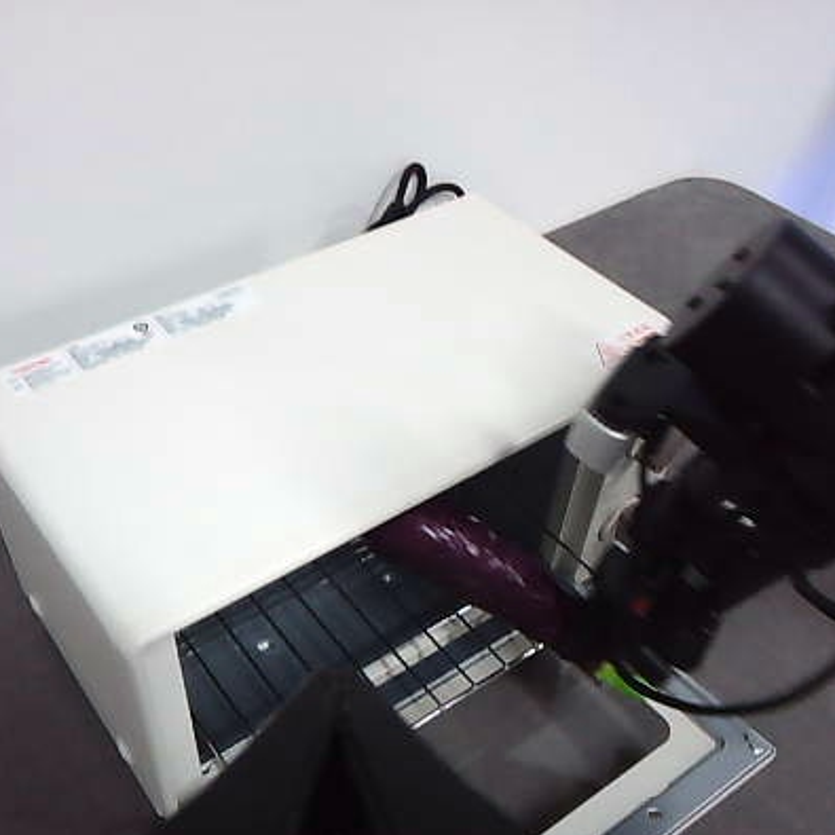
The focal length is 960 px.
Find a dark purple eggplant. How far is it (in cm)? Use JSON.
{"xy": [442, 544], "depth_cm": 48.5}
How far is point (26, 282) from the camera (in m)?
0.694
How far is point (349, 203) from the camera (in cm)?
82.3
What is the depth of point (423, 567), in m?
0.494
